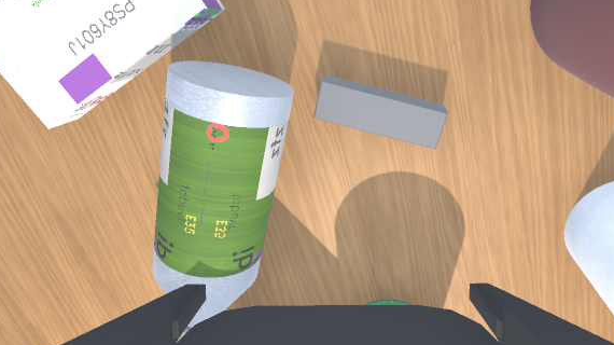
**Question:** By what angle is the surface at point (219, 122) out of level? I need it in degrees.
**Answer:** 11

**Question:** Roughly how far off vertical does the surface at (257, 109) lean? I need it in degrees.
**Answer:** 48

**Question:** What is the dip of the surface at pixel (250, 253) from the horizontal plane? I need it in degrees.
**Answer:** 64

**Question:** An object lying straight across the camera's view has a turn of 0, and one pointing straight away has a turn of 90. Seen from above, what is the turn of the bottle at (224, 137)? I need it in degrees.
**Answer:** 78

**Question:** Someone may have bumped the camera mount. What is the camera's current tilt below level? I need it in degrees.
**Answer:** 66

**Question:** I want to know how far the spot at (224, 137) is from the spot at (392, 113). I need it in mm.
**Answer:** 88

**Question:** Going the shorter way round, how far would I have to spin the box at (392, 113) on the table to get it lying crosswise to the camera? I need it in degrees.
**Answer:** 12

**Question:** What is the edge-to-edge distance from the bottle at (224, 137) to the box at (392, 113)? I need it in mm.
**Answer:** 13

